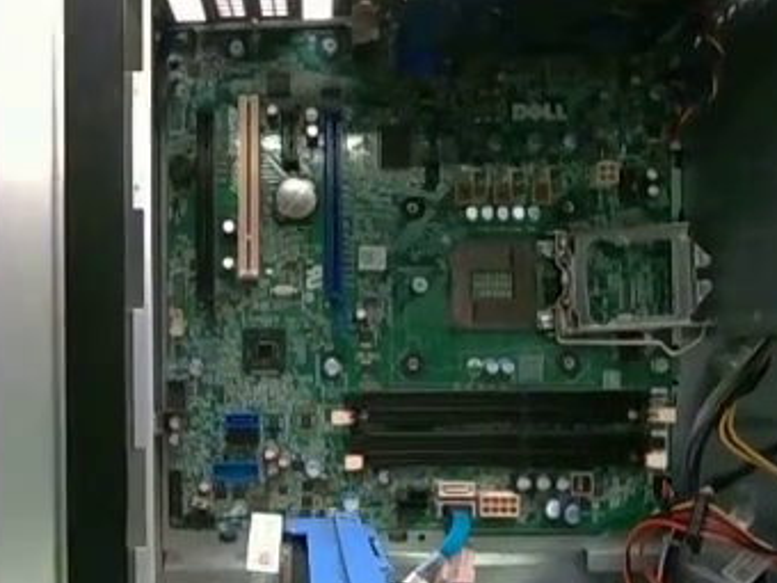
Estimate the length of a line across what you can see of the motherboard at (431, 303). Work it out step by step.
True size: about 21.5 cm
Opposite edges: (431, 78), (431, 526)
Apparent size = 526 - 78 = 448 px
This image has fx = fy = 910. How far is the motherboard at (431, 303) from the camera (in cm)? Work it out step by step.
Depth = focal length * true size / apparent size = 910 * 21.5 / 448 = 43.7 cm
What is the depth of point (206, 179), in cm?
43.2
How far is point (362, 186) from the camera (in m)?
0.436
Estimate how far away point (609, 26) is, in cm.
35.1
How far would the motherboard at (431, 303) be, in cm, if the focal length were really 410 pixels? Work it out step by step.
Depth = focal length * true size / apparent size = 410 * 21.5 / 448 = 19.7 cm
